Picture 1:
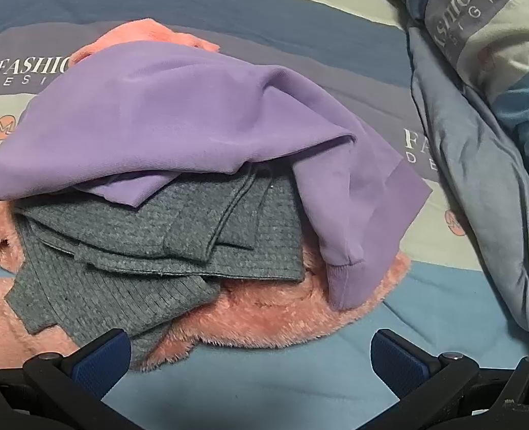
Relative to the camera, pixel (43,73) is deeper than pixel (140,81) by 16.5 centimetres.
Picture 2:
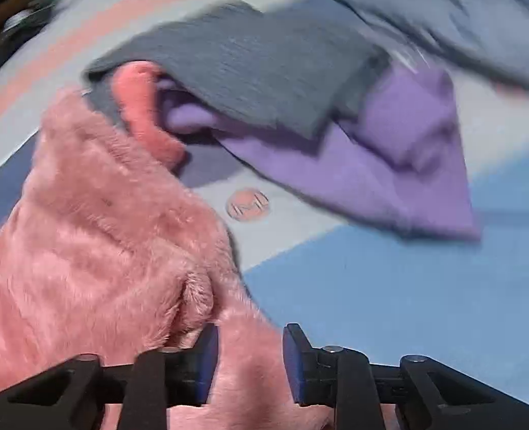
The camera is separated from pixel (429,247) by 27.3 centimetres.
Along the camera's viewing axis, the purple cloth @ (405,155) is 29.2 centimetres out.
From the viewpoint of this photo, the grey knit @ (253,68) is 33.5 centimetres away.
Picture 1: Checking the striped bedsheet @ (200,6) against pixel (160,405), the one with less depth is pixel (160,405).
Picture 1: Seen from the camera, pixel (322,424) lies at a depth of 33.4 centimetres.
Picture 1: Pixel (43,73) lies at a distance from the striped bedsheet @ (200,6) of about 25.4 centimetres.
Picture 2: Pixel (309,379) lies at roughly 8.9 centimetres from the camera.
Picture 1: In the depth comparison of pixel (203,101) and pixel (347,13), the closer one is pixel (203,101).
